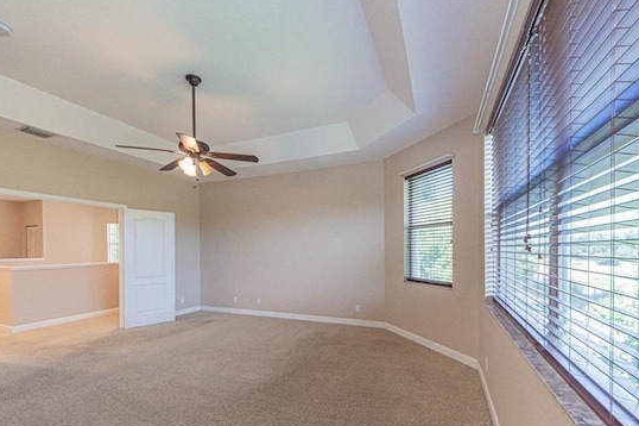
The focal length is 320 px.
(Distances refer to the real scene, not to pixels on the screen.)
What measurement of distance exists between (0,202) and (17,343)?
18.6 feet

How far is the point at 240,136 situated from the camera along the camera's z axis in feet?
16.9

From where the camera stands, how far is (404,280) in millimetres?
4568

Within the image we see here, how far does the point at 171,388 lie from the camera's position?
298 centimetres

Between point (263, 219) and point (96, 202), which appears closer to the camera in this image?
point (96, 202)

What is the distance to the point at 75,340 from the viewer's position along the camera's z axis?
15.1ft

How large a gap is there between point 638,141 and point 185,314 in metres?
6.85

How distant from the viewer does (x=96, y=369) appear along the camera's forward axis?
3493 millimetres

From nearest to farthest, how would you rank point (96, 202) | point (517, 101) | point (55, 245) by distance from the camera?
point (517, 101)
point (96, 202)
point (55, 245)

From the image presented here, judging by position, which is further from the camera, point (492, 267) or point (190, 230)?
point (190, 230)

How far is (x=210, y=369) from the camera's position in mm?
3428

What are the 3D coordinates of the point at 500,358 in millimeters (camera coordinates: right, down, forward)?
(1268, 1020, 2140)

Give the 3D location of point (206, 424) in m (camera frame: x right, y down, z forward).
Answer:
(-0.86, 1.60, 2.36)

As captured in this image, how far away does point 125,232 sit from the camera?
5412 millimetres

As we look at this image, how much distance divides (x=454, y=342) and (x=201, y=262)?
5.22 meters

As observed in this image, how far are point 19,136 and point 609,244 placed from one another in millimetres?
5818

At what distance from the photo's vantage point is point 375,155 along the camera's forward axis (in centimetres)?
493

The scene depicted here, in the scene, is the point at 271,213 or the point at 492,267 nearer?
the point at 492,267

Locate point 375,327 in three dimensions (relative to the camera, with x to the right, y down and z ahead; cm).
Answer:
(91, 185, 500)

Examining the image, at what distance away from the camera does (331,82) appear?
350 cm

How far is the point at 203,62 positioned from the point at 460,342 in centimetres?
396

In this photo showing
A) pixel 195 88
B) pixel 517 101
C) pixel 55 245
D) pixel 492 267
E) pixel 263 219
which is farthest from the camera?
pixel 55 245

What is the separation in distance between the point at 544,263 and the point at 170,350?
4275mm
